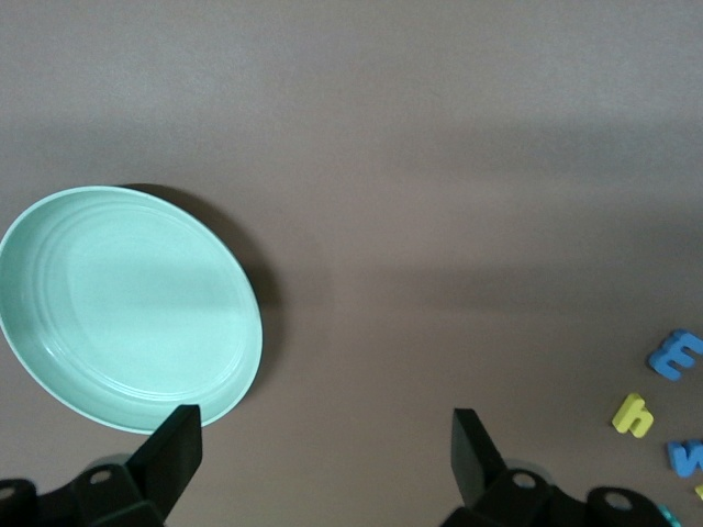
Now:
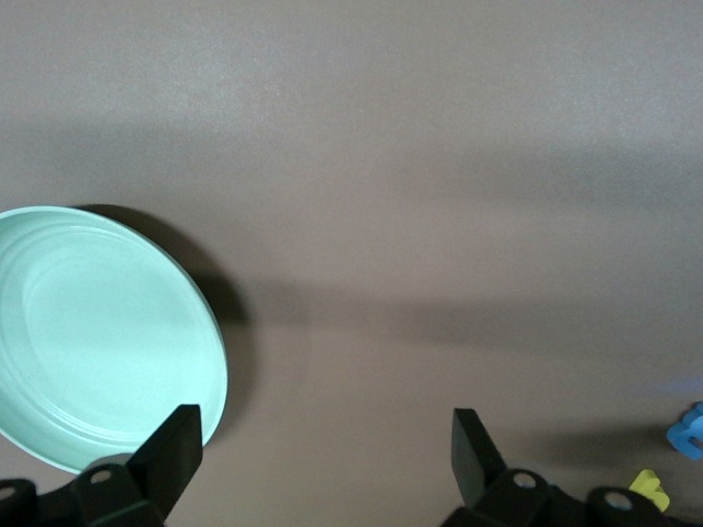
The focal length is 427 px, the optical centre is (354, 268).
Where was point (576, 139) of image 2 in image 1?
[561, 101]
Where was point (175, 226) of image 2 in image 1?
[206, 200]
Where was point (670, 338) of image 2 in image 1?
[649, 274]
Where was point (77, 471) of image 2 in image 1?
[127, 429]
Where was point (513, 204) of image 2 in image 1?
[508, 162]
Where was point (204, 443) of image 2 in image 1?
[244, 393]
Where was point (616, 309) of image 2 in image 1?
[602, 251]
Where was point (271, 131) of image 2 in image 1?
[291, 107]
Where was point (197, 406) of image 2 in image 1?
on the gripper
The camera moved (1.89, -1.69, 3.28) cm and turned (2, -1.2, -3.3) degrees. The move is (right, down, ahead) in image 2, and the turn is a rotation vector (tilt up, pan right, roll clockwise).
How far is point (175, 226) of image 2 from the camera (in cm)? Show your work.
Match in image 1: (206, 200)
Lens distortion: small
With the camera's turn undone = (206, 200) rotated by (-2, 1.2, 3.3) degrees = (220, 208)
Shift in x = 220 - 175 = 45 px
Pixels from centre = 220 - 354 = -134 px
Depth = (focal length * move right - pixels from centre * move ahead) / shift = (427 * 1.89 - (-134) * 3.28) / 45 = (807.03 - (-439.52)) / 45 = 1246.55 / 45 = 27.7 cm
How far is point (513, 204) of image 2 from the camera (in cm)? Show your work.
Match in image 1: (508, 162)
Lens distortion: small
With the camera's turn undone = (508, 162) rotated by (-2, 1.2, 3.3) degrees = (522, 186)
Shift in y = 186 - 204 = -18 px
Pixels from centre = 186 - 268 = -82 px
Depth = (focal length * move down - pixels from centre * move ahead) / shift = (427 * (-1.69) - (-82) * 3.28) / (-18) = (-721.63 - (-268.96)) / (-18) = -452.67 / (-18) = 25.1 cm
